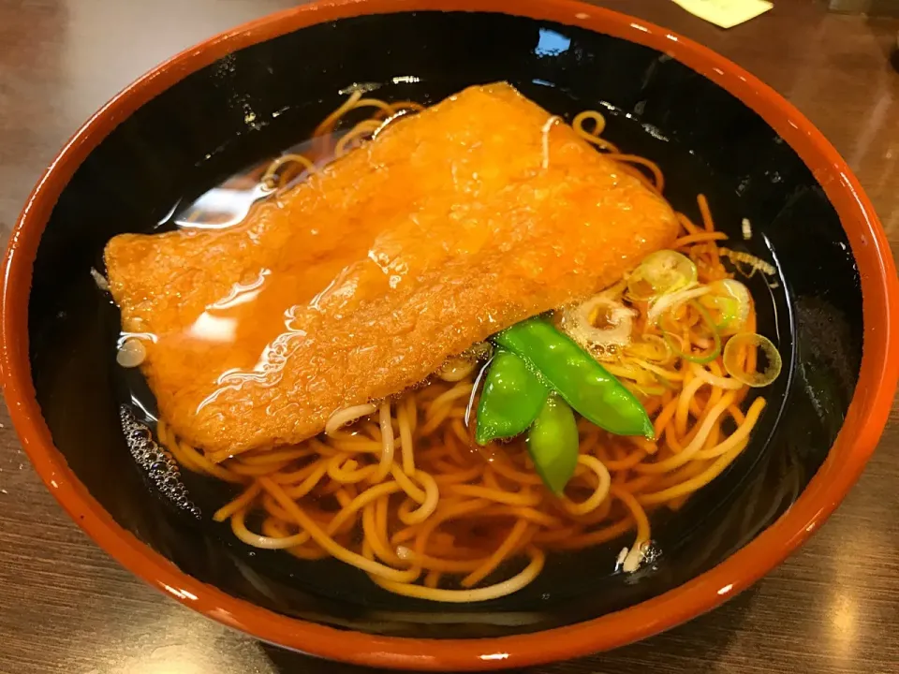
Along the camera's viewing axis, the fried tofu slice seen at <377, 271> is 8.6 inches out.
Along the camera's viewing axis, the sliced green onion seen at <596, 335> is 8.6 inches out.
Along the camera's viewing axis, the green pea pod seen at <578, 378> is 8.1 inches out.
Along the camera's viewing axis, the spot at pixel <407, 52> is 10.2 inches out.
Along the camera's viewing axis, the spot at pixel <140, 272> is 8.5 inches out.
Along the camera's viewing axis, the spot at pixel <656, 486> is 8.2 inches out.
